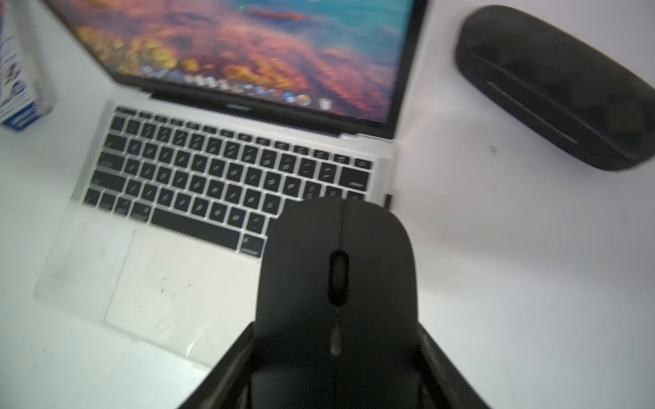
Okay, the receiver at (x=389, y=200) versus the surface at (x=391, y=41): which one's closer to the camera?
A) the surface at (x=391, y=41)
B) the receiver at (x=389, y=200)
A)
Give an estimate of the distance between the surface at (x=561, y=237) and the laptop at (x=230, y=184).
A) 11 inches
B) 18 inches
A)
In the actual world, the receiver at (x=389, y=200) is how far from the mouse at (x=337, y=255)?
A) 9 inches
B) 5 inches
C) 17 inches
B)
Could you estimate how far the surface at (x=377, y=371) is from the camera?
A) 11 inches
B) 6 inches
C) 3 inches
C)
Check which of the laptop at (x=230, y=184) and the mouse at (x=337, y=255) is farther from the camera.
A) the mouse
B) the laptop
B)
Find the distance between the surface at (x=561, y=237) and the camera.
A) 4 inches
B) 7 inches
B)
What distance is the surface at (x=97, y=217) from the camera at?
A) 9 inches
B) 15 inches
C) 6 inches
A)
